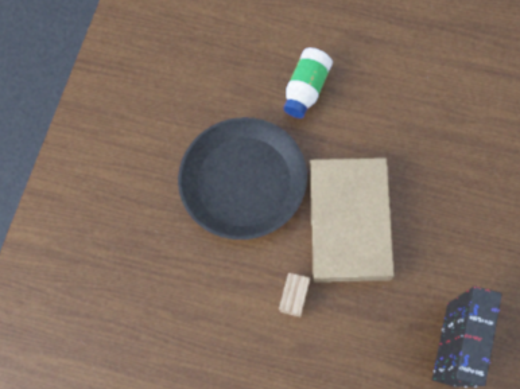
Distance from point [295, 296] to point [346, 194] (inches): 5.8 in
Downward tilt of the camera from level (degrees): 73°
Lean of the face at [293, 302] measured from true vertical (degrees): 90°
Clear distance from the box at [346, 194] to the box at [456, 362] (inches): 3.0 in
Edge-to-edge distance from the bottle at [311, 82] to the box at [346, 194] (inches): 2.7 in
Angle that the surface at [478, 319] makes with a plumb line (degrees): 90°
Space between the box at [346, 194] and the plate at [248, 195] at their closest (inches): 0.2 in
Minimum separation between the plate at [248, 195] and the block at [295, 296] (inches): 2.3 in
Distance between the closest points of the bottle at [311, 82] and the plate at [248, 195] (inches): 1.0 in
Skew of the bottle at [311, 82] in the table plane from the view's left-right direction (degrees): 67°
